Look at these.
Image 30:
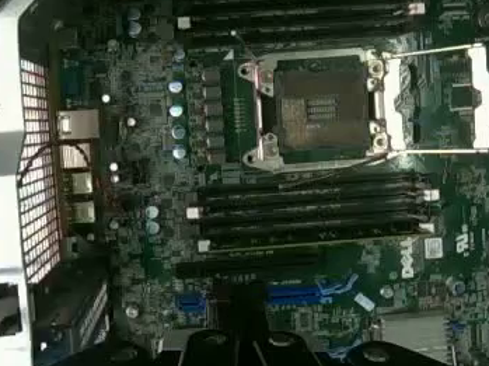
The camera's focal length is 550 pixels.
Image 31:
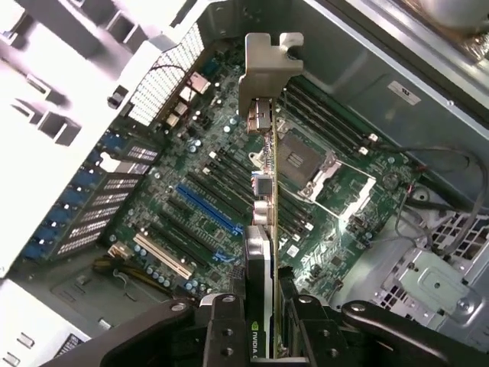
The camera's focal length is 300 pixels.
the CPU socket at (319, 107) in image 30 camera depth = 354 mm
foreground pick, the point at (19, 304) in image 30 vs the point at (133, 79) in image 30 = the point at (19, 304) in image 30
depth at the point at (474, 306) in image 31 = 314 mm
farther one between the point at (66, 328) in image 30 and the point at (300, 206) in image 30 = the point at (300, 206) in image 30
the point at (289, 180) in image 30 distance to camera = 358 mm
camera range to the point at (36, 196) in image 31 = 241 mm
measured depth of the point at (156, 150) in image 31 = 367 mm
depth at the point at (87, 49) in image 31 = 390 mm
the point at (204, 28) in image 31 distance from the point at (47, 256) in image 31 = 273 mm
